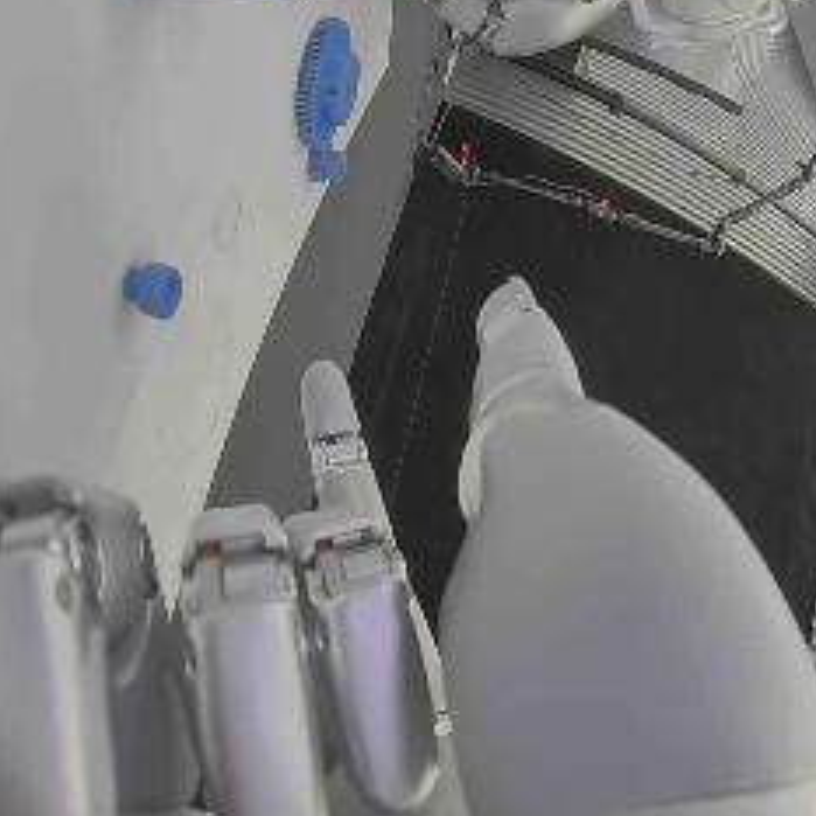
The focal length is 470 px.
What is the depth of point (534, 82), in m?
1.087
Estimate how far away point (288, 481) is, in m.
0.429
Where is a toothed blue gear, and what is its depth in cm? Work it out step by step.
Pixel: (327, 89)
Opposite edges: (312, 178), (338, 19)
Size in pixels = √((338 − 312)² + (178 − 19)²) = 161 px
True size ≈ 7.8 cm
Distance from the camera = focal length × true size ÷ size in pixels = 470 × 7.8 ÷ 161 = 22.8 cm
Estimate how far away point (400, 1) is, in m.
0.343
